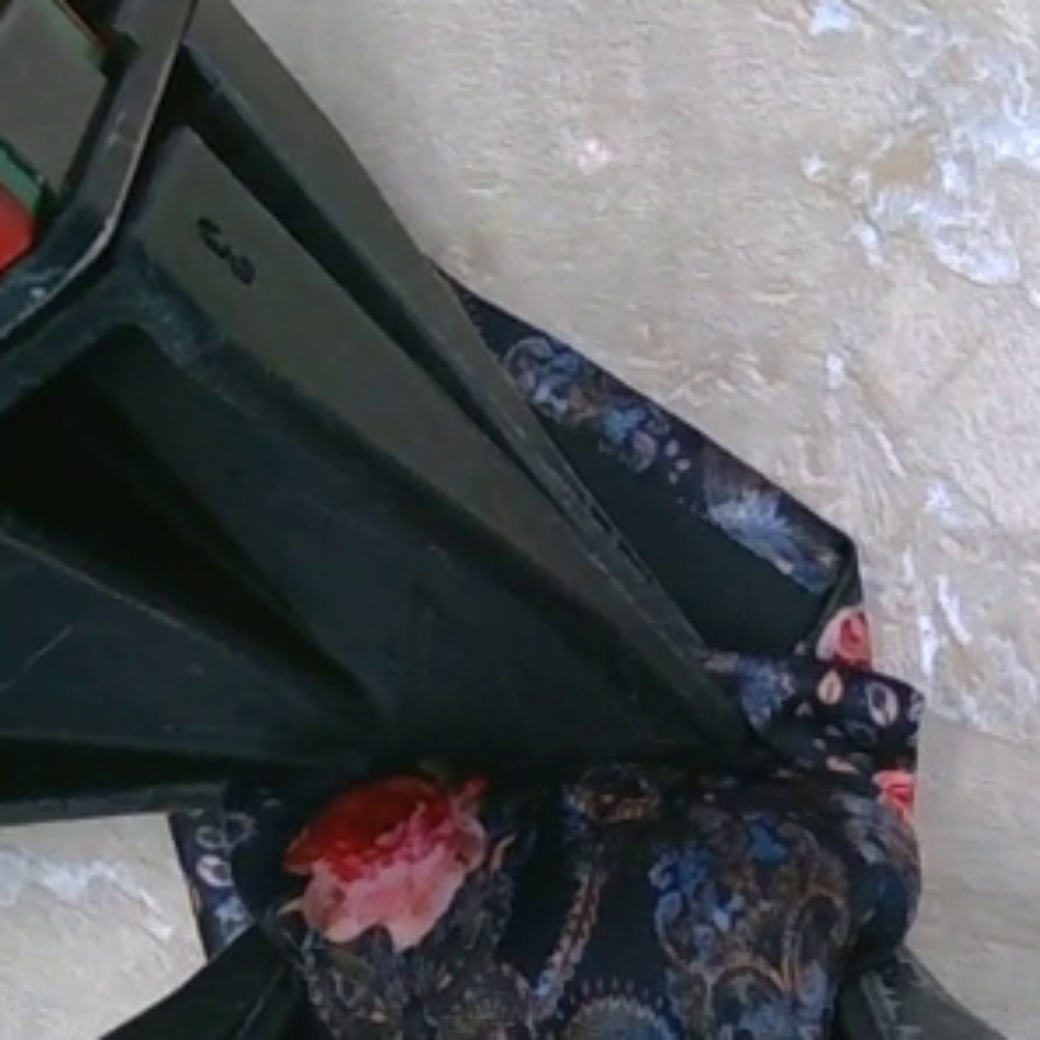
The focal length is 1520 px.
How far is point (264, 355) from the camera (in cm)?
10.0
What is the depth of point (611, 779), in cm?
13.9
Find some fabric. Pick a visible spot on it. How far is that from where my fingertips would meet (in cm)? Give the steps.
Where the fingertips would meet: at (599, 903), depth ≈ 14.8 cm
Fabric: at (576, 943), depth ≈ 12.5 cm
Ahead = object depth − fingertip depth = 12.5 − 14.8 = -2.3 cm
Right of the fingertips ≈ -0.1 cm
Down from the fingertips ≈ 0.0 cm
Distance = √(ahead² + right² + down²) = √((-2.3)² + (-0.1)² + 0.0²) = 2.3 cm
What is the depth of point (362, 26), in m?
0.170
